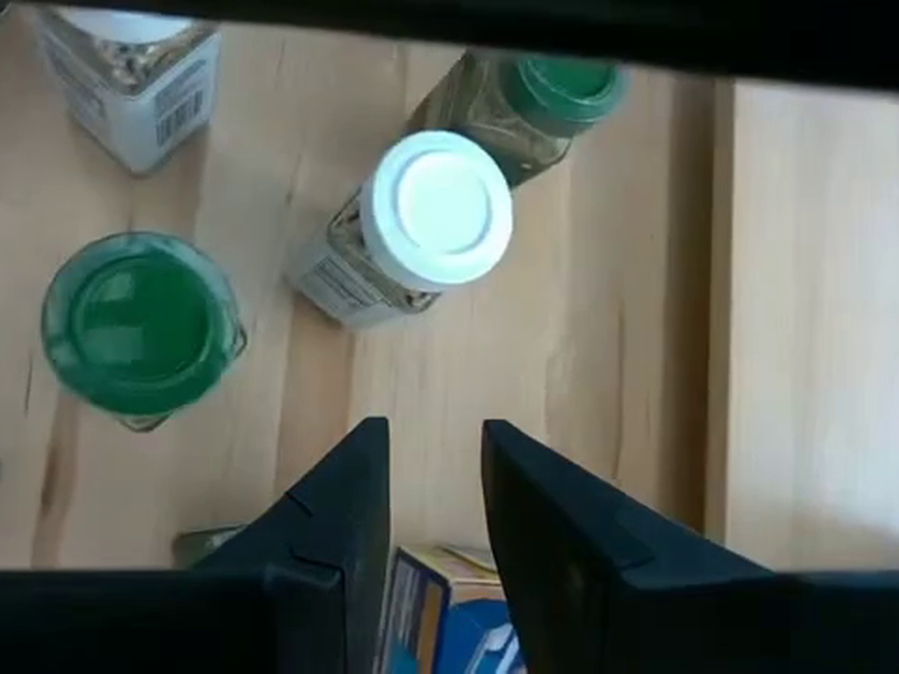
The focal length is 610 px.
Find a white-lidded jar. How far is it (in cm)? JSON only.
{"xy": [418, 233], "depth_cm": 16.9}
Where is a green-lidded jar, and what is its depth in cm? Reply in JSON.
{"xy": [143, 336], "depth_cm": 14.2}
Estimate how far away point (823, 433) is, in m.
0.304
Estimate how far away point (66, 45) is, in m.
0.170
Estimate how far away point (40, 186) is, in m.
0.236
